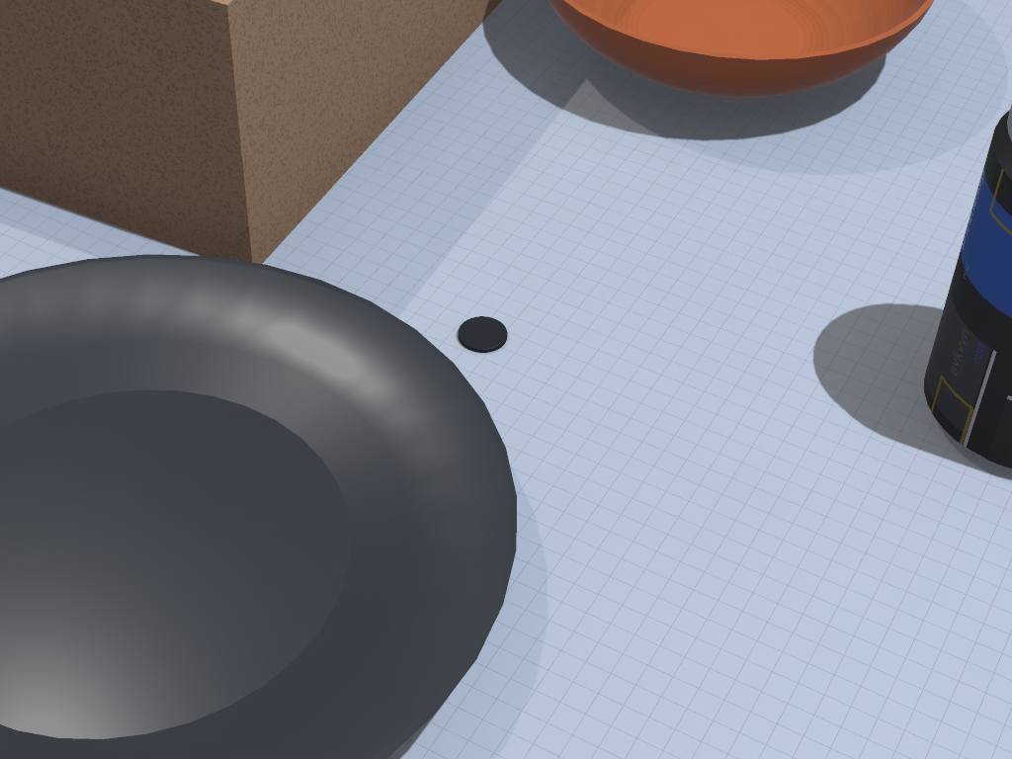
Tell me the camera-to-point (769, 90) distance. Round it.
Approx. 71 centimetres.
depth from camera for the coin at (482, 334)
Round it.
Approx. 63 centimetres.
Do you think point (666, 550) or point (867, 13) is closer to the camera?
Point (666, 550).
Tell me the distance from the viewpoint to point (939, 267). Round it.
Approx. 67 centimetres.
